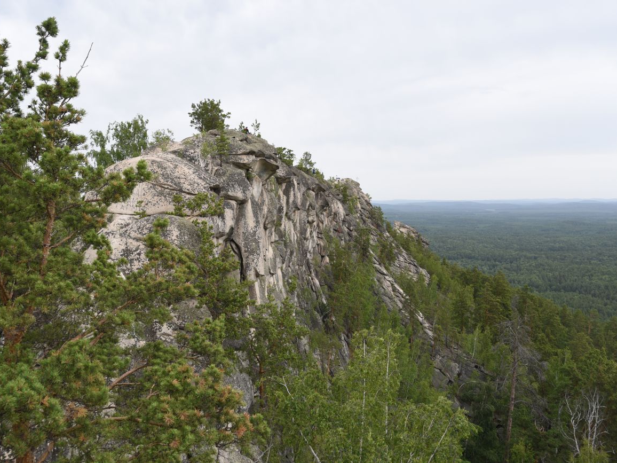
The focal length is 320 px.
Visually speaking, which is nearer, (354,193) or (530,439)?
(530,439)

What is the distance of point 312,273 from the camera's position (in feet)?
120

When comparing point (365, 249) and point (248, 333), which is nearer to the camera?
point (248, 333)

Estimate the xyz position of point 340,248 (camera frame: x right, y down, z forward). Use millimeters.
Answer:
(4172, 2276, 42626)

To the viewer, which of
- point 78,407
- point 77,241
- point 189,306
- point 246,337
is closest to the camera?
point 78,407

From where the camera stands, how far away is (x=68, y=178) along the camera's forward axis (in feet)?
19.5

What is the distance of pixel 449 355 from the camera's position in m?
40.4

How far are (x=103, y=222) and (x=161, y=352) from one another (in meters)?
3.20

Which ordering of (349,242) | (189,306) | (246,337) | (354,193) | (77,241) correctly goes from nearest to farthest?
(77,241)
(189,306)
(246,337)
(349,242)
(354,193)

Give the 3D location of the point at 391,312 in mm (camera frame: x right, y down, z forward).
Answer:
(10461, 10281, 40861)

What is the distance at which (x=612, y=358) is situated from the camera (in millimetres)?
39006

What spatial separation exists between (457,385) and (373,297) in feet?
39.3

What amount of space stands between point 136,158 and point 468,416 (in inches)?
1279

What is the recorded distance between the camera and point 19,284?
584 centimetres

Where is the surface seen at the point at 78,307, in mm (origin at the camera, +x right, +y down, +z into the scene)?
(-4673, 1537, 6300)

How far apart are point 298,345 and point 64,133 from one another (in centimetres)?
1774

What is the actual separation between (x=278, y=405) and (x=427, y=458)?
490cm

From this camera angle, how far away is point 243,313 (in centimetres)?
1395

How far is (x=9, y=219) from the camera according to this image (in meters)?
5.92

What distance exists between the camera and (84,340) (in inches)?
209

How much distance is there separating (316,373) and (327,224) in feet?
123

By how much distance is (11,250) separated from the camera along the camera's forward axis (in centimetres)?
572

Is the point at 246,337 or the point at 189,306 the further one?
the point at 246,337
